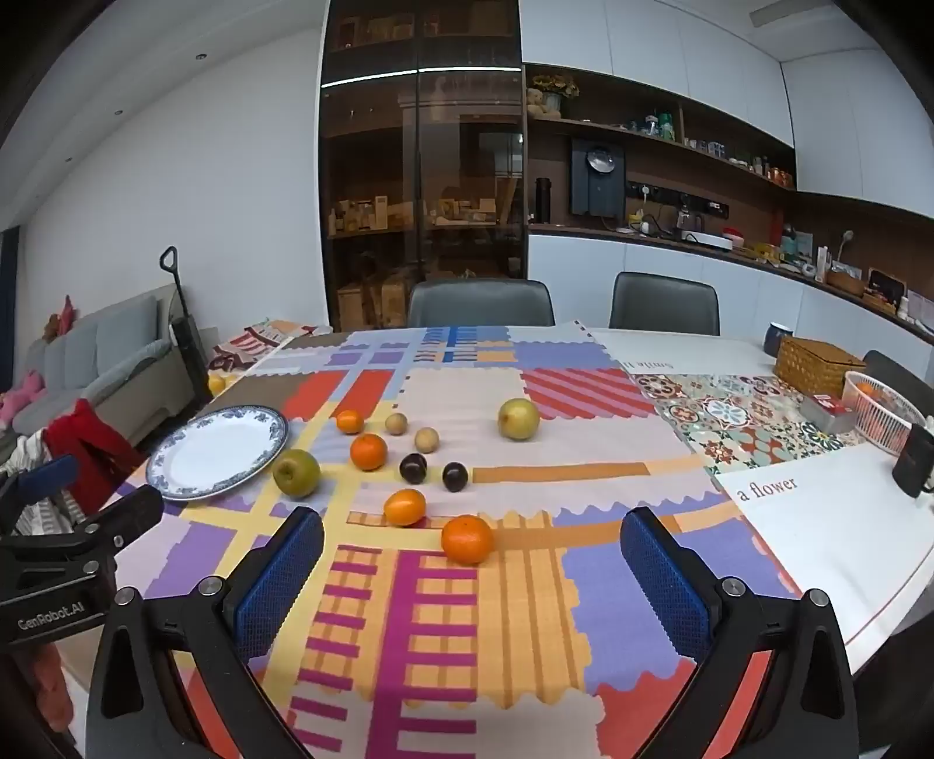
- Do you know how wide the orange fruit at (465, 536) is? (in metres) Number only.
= 0.039
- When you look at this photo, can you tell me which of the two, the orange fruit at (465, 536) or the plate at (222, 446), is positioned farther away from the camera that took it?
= plate
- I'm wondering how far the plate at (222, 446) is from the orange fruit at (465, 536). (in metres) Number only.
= 0.354
